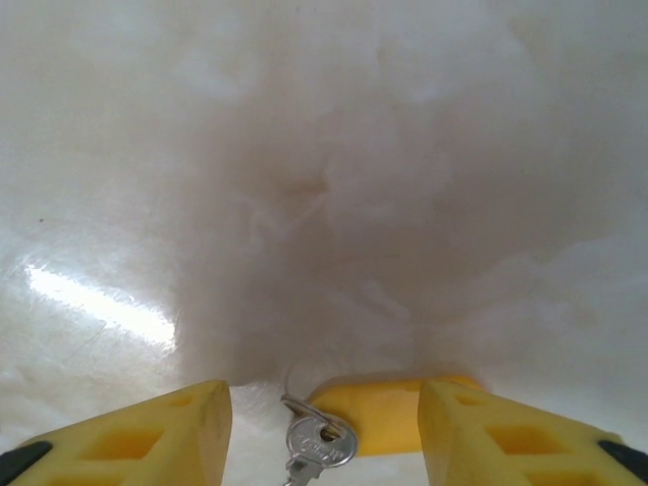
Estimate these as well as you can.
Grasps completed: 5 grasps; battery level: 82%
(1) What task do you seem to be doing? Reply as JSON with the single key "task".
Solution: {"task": "picking up a key with a tag"}
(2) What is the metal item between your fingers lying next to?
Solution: A yellow tag.
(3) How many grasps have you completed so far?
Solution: You have completed 5 grasps.
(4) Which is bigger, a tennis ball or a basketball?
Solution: A basketball is bigger than a tennis ball.
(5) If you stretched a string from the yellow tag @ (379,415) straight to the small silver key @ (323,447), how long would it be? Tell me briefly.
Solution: It's about 1.9 cm.
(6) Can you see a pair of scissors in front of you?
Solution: No, no scissors.
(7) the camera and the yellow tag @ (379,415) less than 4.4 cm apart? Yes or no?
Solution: No.
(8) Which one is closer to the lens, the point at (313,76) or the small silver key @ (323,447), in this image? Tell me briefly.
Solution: The point at (313,76) is in front.
